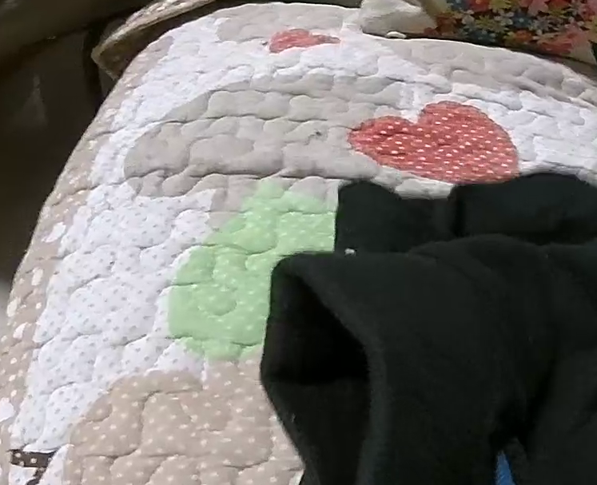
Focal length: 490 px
I want to know how far the spot at pixel (56, 157) is from the spot at pixel (97, 377). Reply in plain English. Answer: The actual distance between the spot at pixel (56, 157) and the spot at pixel (97, 377) is close to 27.5 in.
I want to know how far the spot at pixel (149, 40) is from the spot at pixel (527, 38). Reply in plain English. Answer: The actual distance between the spot at pixel (149, 40) and the spot at pixel (527, 38) is close to 10.7 in.
I want to know how far the spot at pixel (160, 308) is from the spot at pixel (114, 320). Reply in plain English. Answer: The actual distance between the spot at pixel (160, 308) and the spot at pixel (114, 320) is close to 0.8 in.
